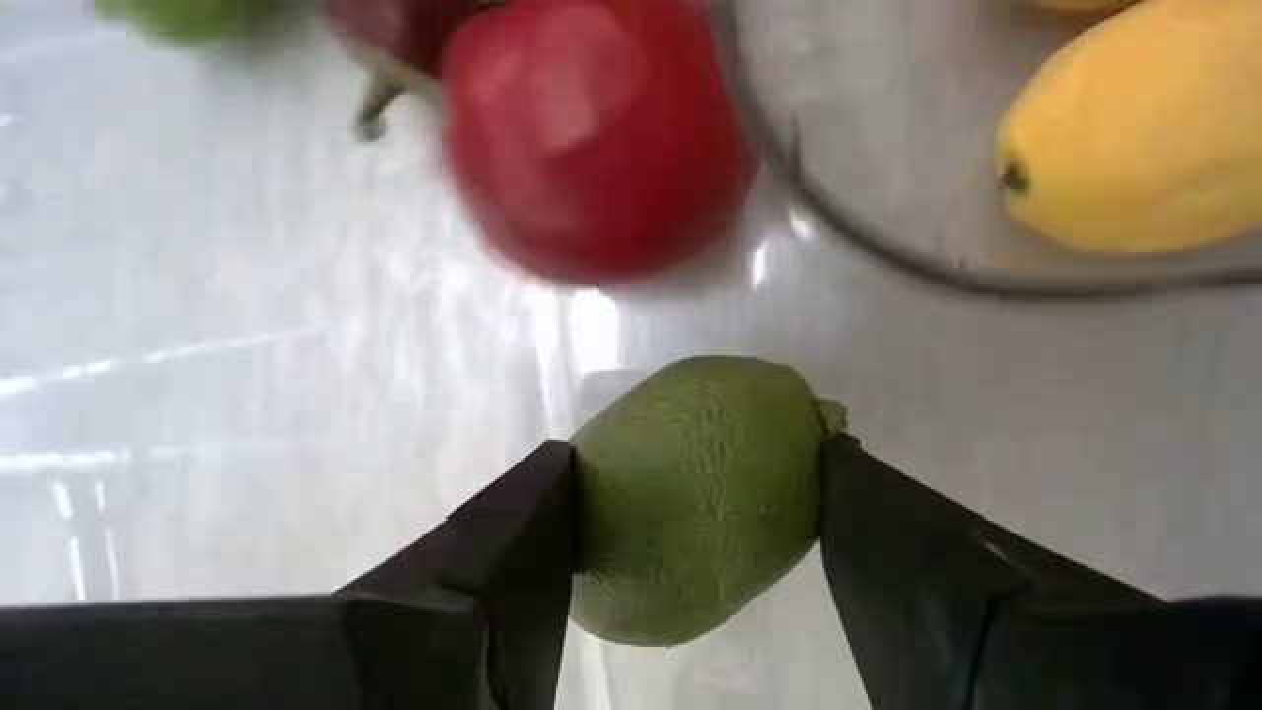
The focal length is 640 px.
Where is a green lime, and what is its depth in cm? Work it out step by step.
Position in the image: (695, 496)
Endpoints: (707, 357), (707, 632)
Apparent size = 632 − 357 = 275 px
Actual size ≈ 4.3 cm
Distance = focal length × actual size ÷ apparent size = 640 × 4.3 ÷ 275 = 10.0 cm
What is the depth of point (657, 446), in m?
0.095
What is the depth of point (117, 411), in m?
0.226
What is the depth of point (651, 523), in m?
0.092
